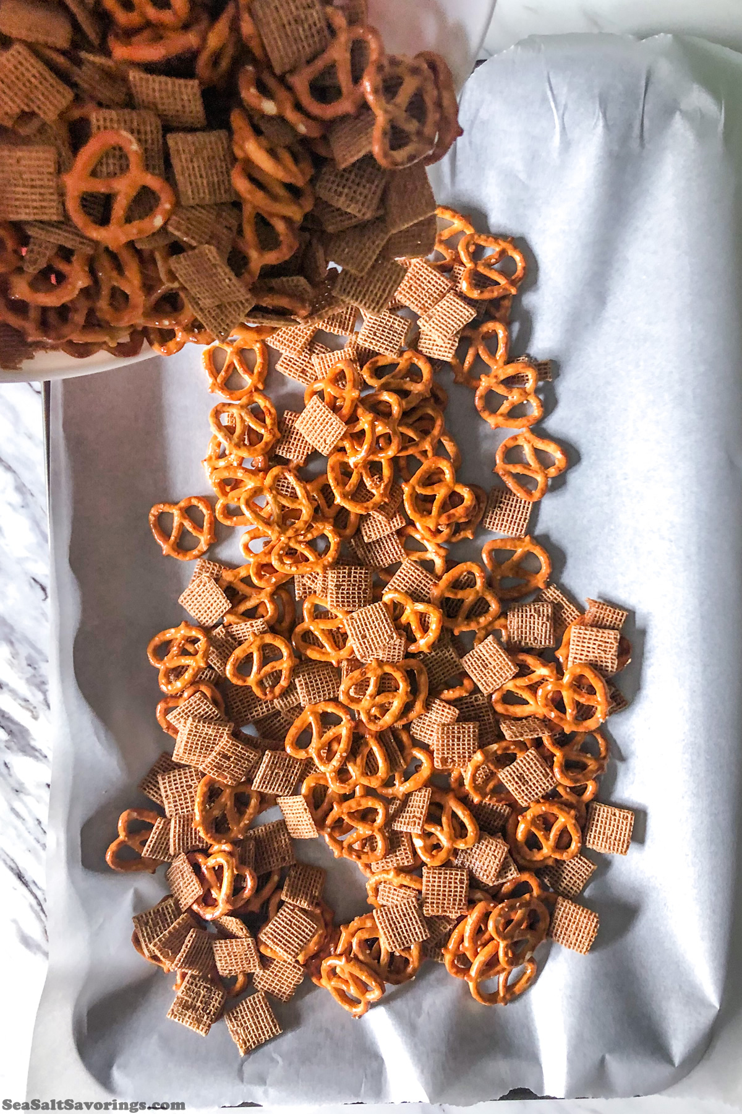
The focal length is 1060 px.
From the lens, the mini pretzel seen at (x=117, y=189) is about 349 mm away.
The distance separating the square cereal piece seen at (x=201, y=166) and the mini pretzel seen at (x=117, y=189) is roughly 29 mm.
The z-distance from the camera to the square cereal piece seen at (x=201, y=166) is 356 mm.
